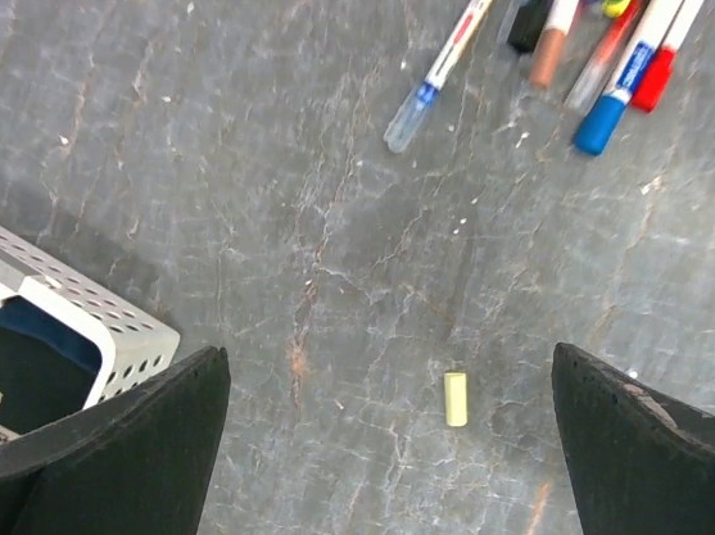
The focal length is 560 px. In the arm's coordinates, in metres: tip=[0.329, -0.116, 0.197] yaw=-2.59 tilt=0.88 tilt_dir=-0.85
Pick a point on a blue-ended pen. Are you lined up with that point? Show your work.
Blue-ended pen: at (600, 123)
Spot straight below the gripper: (452, 311)
Offset right in the picture ≈ 0.082 m
Offset up in the picture ≈ 0.105 m
Picture right, in the arm's axes = (cos(yaw), sin(yaw)) = (cos(-2.59), sin(-2.59)) = (-0.852, -0.524)
Picture up, in the arm's axes = (-sin(yaw), cos(yaw)) = (0.524, -0.852)
Move = offset right × picture right + offset up × picture up = 0.082 × (-0.852, -0.524) + 0.105 × (0.524, -0.852) = (-0.015, -0.132) m
New position = tip + move = (0.329, -0.116) + (-0.015, -0.132) = (0.314, -0.248) m
Length of the move = √((-0.015)² + (-0.132)²) = 0.133 m
Lined up (within 0.02 m)? 0.133 ≥ 0.02, so no
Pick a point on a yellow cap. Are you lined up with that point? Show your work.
Yellow cap: at (456, 377)
Spot straight below the gripper: (452, 311)
Offset right in the picture ≈ 0.002 m
Offset up in the picture ≈ -0.039 m
Picture right, in the arm's axes = (cos(yaw), sin(yaw)) = (cos(-2.59), sin(-2.59)) = (-0.852, -0.524)
Picture up, in the arm's axes = (-sin(yaw), cos(yaw)) = (0.524, -0.852)
Move = offset right × picture right + offset up × picture up = 0.002 × (-0.852, -0.524) + (-0.039) × (0.524, -0.852) = (-0.022, 0.032) m
New position = tip + move = (0.329, -0.116) + (-0.022, 0.032) = (0.307, -0.084) m
Length of the move = √((-0.022)² + 0.032²) = 0.039 m
Lined up (within 0.02 m)? 0.039 ≥ 0.02, so no
